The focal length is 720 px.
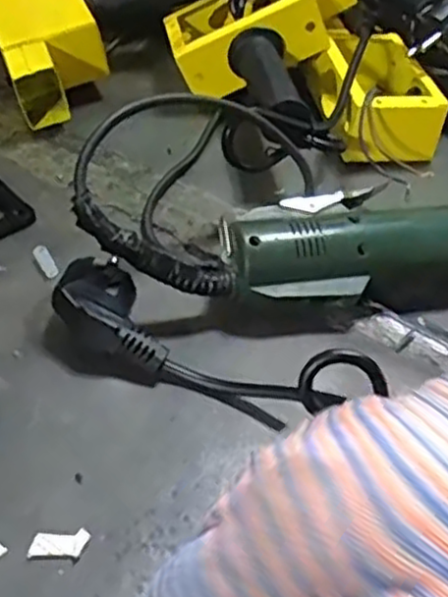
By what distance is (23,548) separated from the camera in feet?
0.907

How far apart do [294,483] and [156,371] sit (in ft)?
0.567

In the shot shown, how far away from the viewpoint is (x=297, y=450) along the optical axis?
0.575 ft

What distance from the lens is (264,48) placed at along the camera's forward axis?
0.439m

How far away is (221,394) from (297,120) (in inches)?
6.34

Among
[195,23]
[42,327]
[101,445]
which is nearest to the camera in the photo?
[101,445]

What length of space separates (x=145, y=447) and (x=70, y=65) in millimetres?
266

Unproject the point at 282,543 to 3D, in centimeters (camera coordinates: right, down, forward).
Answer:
(1.2, 5.1, 15.4)

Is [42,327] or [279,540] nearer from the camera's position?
[279,540]

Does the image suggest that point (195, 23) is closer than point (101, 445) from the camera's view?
No

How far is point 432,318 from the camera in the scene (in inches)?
14.54

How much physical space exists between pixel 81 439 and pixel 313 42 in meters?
0.300

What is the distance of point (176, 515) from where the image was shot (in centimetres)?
28.9

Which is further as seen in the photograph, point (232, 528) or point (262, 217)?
point (262, 217)

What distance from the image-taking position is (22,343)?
34.3 centimetres

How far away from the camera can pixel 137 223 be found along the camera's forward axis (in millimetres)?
405

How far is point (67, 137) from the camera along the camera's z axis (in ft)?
1.499

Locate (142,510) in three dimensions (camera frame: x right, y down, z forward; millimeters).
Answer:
(-32, 83, 291)

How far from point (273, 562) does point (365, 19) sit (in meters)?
0.420

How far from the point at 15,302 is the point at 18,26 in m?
0.200

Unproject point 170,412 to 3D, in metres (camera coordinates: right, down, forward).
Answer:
(-0.023, 0.050, 0.322)

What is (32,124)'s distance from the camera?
1.498 ft

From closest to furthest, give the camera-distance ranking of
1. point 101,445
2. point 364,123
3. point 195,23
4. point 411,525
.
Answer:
point 411,525
point 101,445
point 364,123
point 195,23
